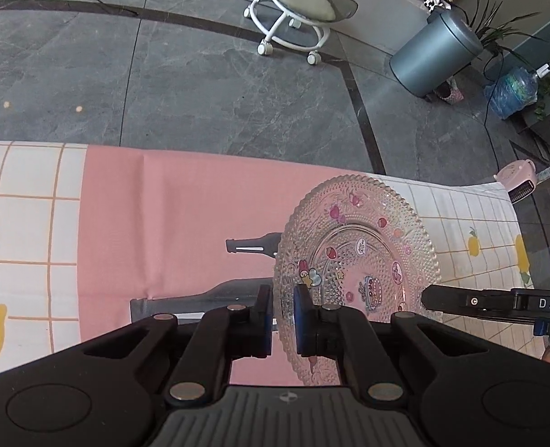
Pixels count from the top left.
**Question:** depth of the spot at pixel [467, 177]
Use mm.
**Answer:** 1367 millimetres

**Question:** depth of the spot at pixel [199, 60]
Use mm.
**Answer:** 858 millimetres

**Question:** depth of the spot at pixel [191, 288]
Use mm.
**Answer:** 237 millimetres

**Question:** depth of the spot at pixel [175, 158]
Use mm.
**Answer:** 268 millimetres

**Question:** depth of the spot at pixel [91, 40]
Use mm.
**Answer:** 714 millimetres

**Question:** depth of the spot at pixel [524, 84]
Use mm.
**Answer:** 1719 millimetres

